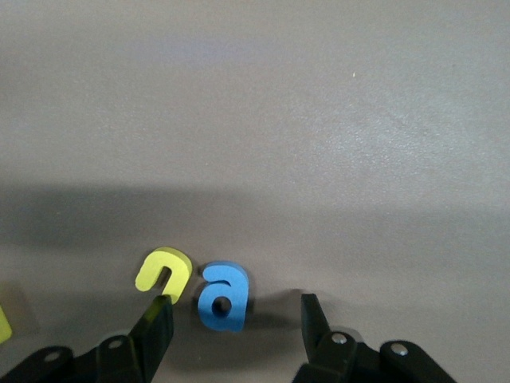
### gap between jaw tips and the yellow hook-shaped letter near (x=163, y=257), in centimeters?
4.7

